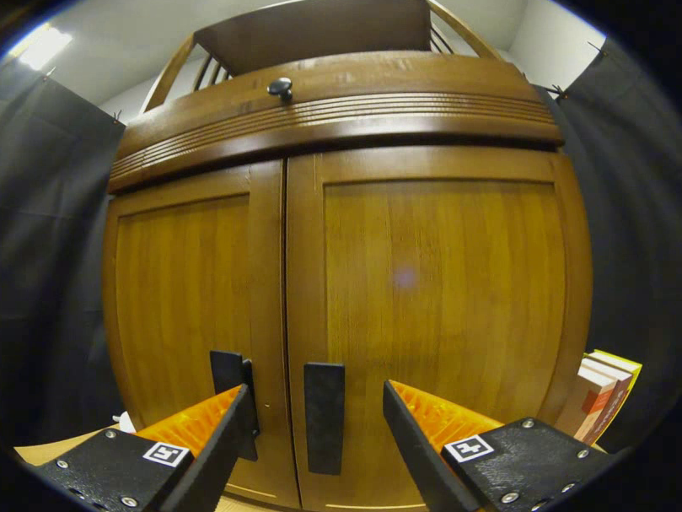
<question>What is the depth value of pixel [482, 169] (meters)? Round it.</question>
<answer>The z-distance from the camera to pixel [482, 169] is 0.20 m.</answer>
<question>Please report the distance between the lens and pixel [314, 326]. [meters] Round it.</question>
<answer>The distance between the lens and pixel [314, 326] is 0.22 m.</answer>
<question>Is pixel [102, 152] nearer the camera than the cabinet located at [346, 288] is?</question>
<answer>No.</answer>
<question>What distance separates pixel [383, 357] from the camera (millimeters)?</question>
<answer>The estimated depth of pixel [383, 357] from the camera is 209 mm.</answer>
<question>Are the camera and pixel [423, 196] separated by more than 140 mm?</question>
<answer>Yes.</answer>
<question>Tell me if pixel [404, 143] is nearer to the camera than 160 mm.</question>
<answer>No.</answer>
